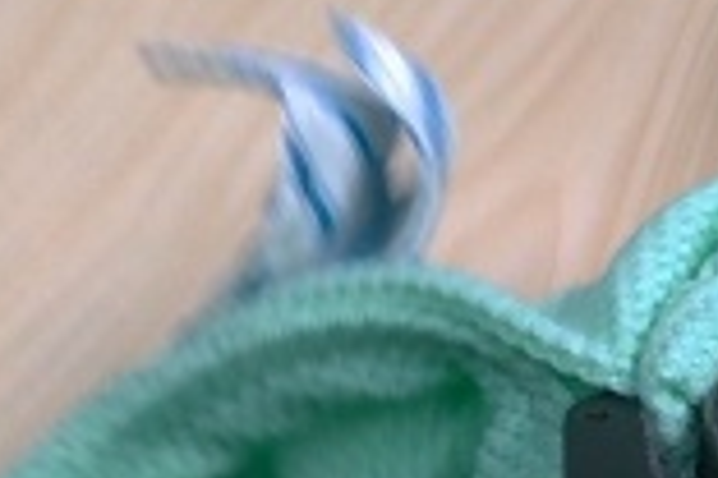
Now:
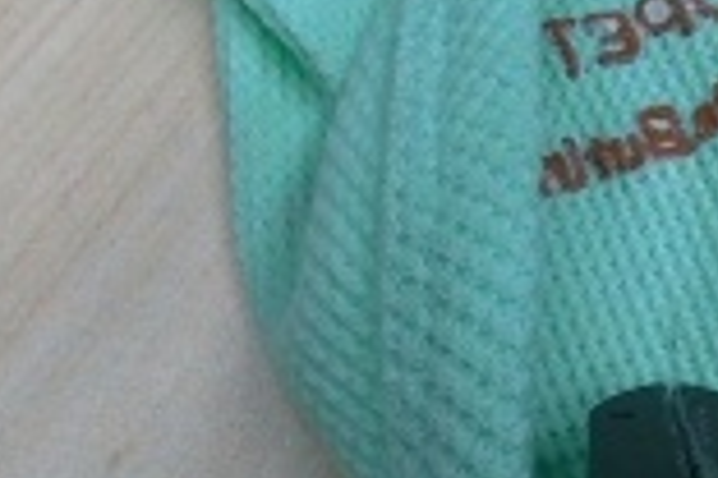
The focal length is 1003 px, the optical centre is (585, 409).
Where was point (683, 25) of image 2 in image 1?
out of view
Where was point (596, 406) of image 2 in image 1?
moved
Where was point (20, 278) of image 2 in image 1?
out of view
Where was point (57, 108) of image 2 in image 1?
out of view
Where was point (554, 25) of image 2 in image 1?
out of view
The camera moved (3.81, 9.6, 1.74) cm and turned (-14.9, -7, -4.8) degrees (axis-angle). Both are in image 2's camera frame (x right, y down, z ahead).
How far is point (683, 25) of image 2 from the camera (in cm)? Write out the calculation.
Match in image 1: out of view, so can't triangulate
Depth by eye ≈ 11.2 cm
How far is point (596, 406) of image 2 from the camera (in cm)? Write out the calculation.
Match in image 1: it moved, so can't triangulate
Depth by eye ≈ 9.6 cm
